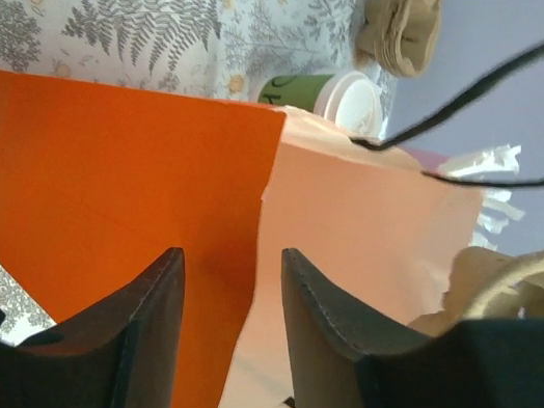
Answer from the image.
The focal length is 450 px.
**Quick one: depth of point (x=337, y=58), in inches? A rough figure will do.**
23 in

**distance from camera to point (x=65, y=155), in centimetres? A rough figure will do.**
21 cm

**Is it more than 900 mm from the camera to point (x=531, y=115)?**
no

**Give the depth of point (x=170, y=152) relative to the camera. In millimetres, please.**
163 mm

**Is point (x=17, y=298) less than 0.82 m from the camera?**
yes

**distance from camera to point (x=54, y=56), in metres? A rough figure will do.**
0.32 m

